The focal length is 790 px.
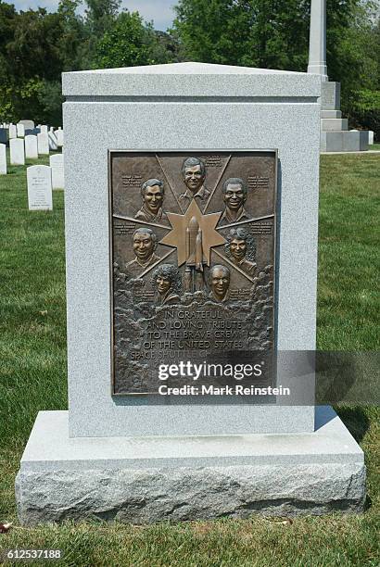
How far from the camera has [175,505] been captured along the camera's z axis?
391 centimetres

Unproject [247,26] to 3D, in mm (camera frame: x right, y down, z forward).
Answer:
(3218, -14287, 43656)

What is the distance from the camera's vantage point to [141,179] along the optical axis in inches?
152

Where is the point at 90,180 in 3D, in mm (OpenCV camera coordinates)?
(-491, -509, 3873)

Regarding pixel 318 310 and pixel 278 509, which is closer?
pixel 278 509

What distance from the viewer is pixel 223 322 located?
13.3 ft

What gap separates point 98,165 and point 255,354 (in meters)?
1.25

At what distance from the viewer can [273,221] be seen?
3.94 m

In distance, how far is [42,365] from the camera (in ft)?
19.5

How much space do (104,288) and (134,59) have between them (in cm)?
3141

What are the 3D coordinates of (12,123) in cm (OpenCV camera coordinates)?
(-1052, -948, 4659)

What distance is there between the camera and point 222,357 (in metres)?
4.09

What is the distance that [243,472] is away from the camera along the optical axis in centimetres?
388

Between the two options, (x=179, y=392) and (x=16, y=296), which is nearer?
(x=179, y=392)

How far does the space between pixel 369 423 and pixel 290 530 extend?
143 cm

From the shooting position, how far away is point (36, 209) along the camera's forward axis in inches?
567

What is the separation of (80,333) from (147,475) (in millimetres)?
791

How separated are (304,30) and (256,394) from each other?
1635 inches

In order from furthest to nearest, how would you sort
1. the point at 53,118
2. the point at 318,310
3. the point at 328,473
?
the point at 53,118 → the point at 318,310 → the point at 328,473

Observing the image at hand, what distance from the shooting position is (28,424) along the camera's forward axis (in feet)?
16.0

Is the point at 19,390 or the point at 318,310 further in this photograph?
the point at 318,310

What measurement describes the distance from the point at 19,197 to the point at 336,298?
9847 millimetres

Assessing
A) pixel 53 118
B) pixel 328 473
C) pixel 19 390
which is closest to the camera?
pixel 328 473
